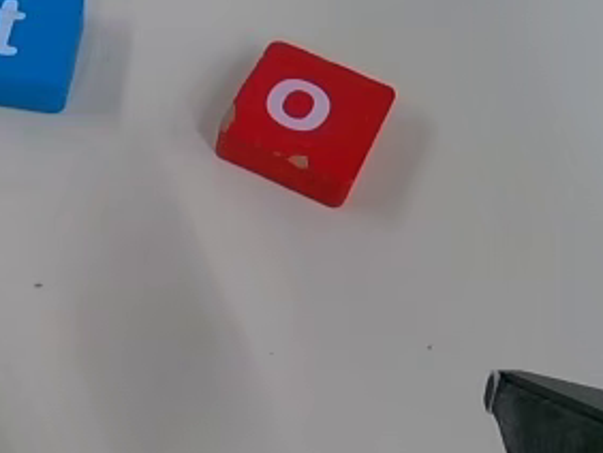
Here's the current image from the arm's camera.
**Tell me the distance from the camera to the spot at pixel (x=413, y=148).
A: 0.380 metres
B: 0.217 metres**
B: 0.217 metres

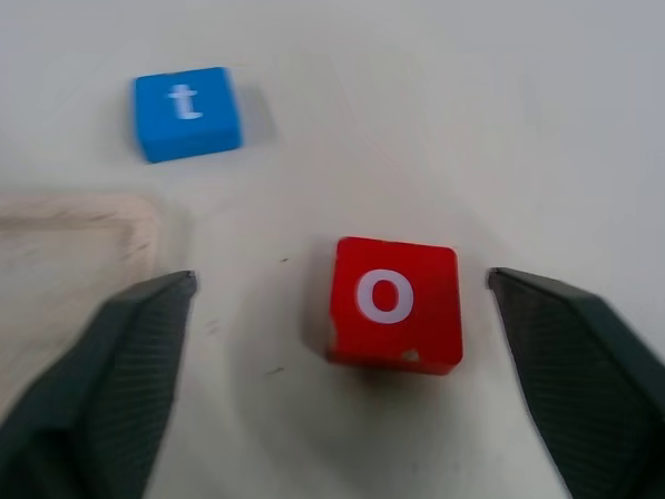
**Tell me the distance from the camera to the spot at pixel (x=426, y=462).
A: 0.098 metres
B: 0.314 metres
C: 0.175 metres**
A: 0.098 metres

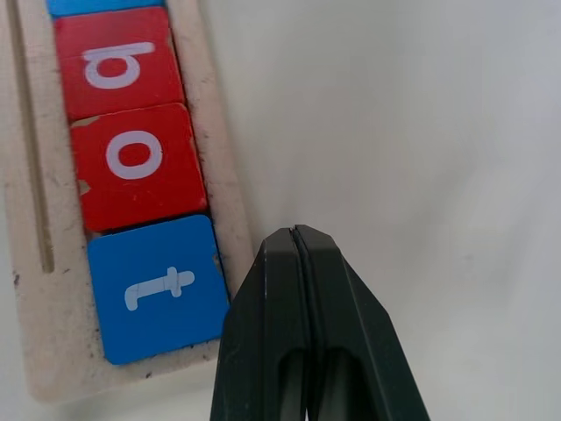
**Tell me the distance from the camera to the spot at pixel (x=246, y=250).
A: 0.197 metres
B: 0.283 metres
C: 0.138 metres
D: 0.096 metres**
D: 0.096 metres

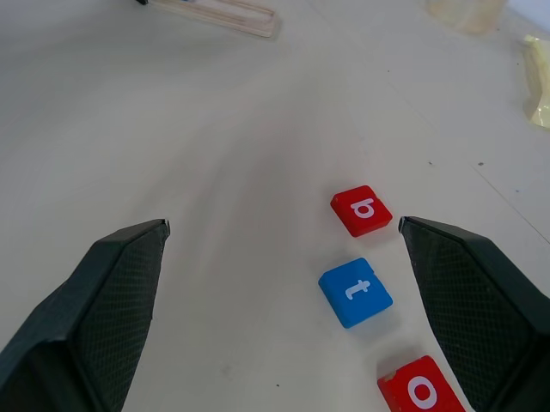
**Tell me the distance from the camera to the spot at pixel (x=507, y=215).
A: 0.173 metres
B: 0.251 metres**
B: 0.251 metres

